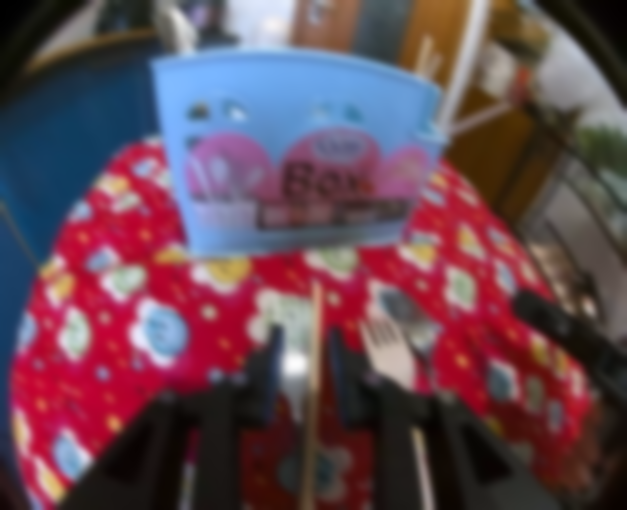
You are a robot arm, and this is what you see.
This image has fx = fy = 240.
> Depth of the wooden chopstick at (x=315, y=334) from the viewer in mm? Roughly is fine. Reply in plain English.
The depth is 130 millimeters.
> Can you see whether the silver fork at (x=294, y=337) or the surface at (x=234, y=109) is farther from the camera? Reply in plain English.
The silver fork at (x=294, y=337) is deeper.
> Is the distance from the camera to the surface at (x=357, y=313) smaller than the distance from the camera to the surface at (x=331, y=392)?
nope
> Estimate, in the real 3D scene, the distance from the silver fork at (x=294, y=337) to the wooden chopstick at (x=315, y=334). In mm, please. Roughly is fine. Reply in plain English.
Roughly 12 millimeters.
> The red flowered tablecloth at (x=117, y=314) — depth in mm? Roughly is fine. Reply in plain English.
116 millimeters or so.
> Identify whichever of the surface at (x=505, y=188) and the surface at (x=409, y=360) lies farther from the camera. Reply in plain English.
the surface at (x=505, y=188)
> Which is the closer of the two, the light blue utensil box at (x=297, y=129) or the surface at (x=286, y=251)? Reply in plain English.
It looks like the light blue utensil box at (x=297, y=129) is nearer.
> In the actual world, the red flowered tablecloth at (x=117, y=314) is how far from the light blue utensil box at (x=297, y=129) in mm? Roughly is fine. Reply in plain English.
Roughly 152 millimeters.
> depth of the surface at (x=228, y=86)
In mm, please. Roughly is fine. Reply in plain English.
I'd say 84 millimeters.
